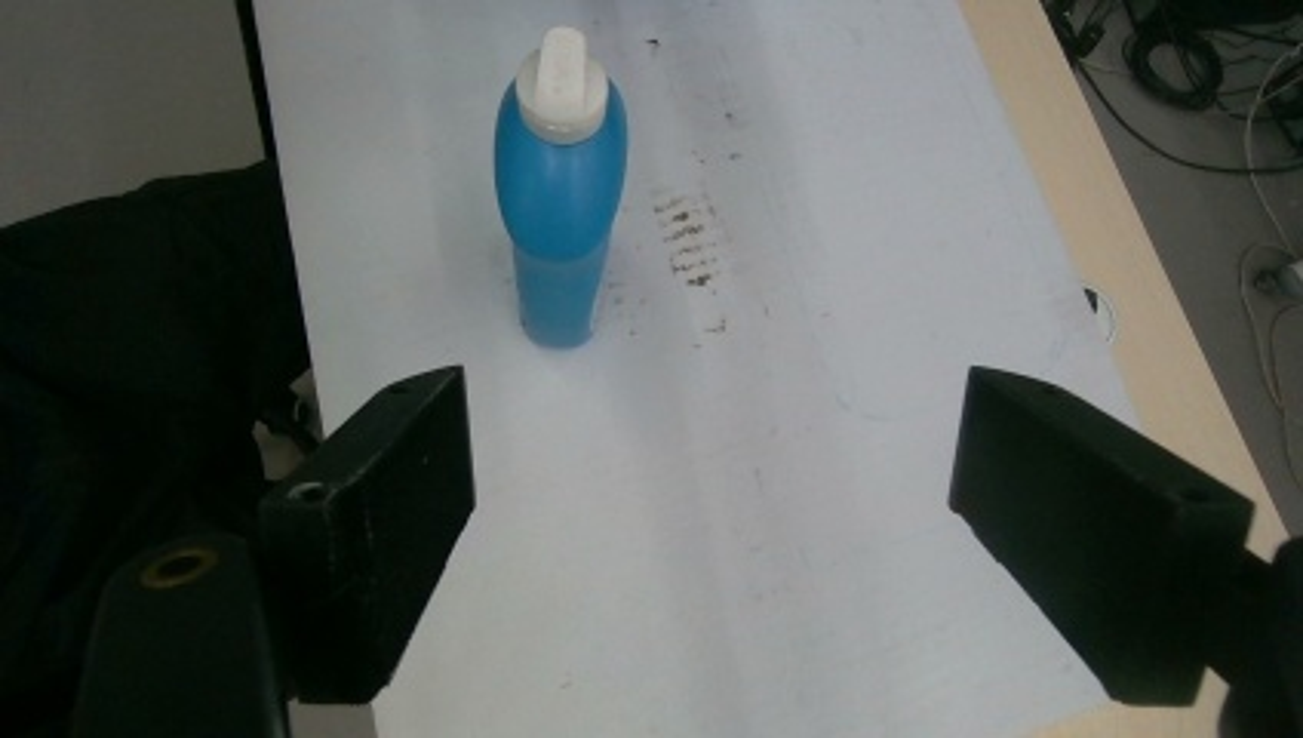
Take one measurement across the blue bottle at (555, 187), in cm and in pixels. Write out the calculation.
Actual size ≈ 4.9 cm
Endpoints: (496, 187), (622, 187)
Apparent size = 622 − 496 = 126 px
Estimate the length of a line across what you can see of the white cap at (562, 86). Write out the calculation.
Actual size ≈ 3.2 cm
Endpoints: (517, 86), (606, 86)
Apparent size = 606 − 517 = 89 px
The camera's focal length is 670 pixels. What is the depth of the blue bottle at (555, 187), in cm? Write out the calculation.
Distance = focal length × actual size / apparent size = 670 × 4.9 / 126 = 26.1 cm
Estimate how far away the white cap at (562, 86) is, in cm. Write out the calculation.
Distance = focal length × actual size / apparent size = 670 × 3.2 / 89 = 24.1 cm
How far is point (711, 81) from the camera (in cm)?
46.7
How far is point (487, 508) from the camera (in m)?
0.38
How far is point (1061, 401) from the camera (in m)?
0.09
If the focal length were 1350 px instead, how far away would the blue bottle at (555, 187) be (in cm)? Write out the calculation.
Distance = focal length × actual size / apparent size = 1350 × 4.9 / 126 = 52.5 cm
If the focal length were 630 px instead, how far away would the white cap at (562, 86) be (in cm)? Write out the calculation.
Distance = focal length × actual size / apparent size = 630 × 3.2 / 89 = 22.7 cm
